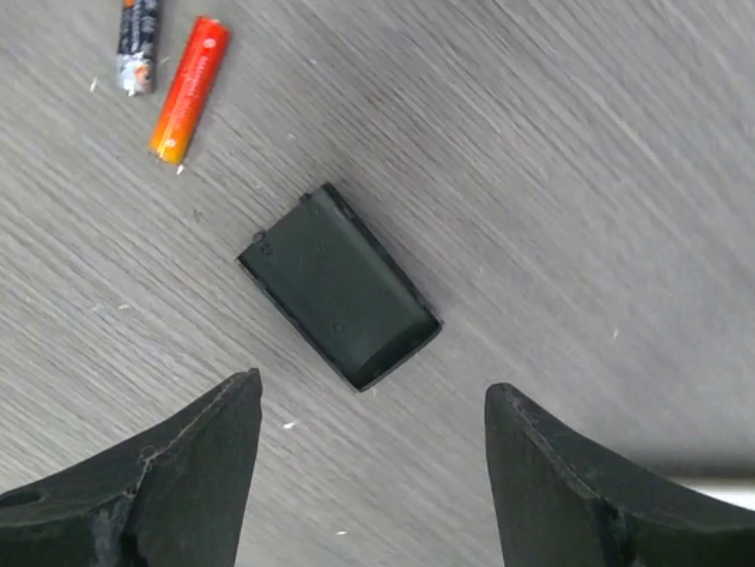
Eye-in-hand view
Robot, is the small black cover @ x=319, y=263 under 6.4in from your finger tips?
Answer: yes
